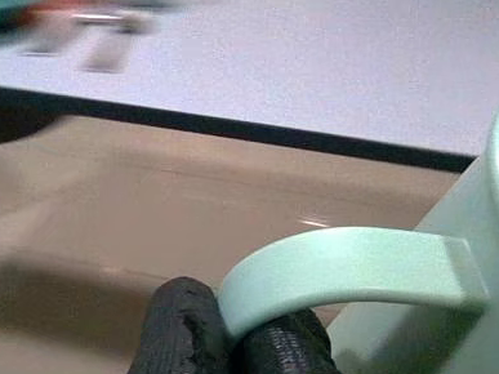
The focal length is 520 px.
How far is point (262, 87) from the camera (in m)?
0.414
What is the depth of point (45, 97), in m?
0.397
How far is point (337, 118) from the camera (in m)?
0.373
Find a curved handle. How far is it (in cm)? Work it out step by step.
Location: (348, 277)
Endpoints: (218, 292), (473, 258)
Span in pixels = √((473 - 218)² + (292 - 258)²) = 257 px
Real span ≈ 3.6 cm
Distance from the camera = focal length × real span / span in pixels = 520 × 3.6 / 257 = 7.3 cm
